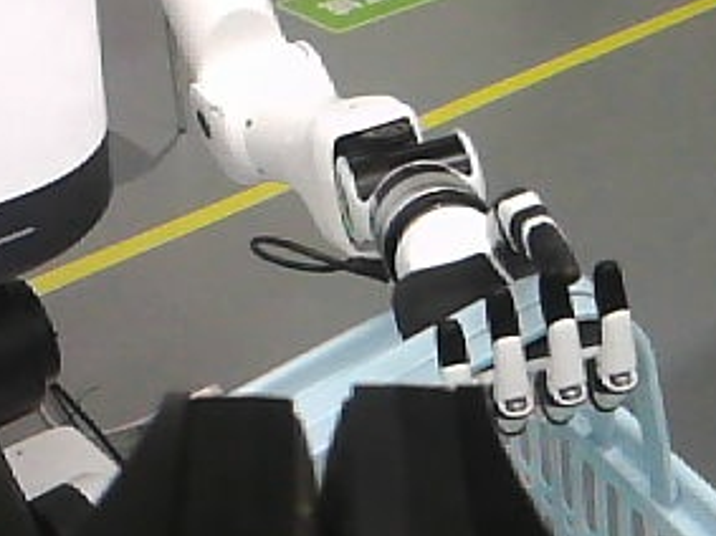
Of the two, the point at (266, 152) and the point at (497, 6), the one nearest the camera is the point at (266, 152).
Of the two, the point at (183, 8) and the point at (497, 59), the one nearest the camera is the point at (183, 8).
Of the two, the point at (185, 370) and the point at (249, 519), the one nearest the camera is the point at (249, 519).
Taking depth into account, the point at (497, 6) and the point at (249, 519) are 3.28 m apart.
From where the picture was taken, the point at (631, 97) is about 2.81 m away.
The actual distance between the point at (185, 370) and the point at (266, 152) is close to 1.18 m.
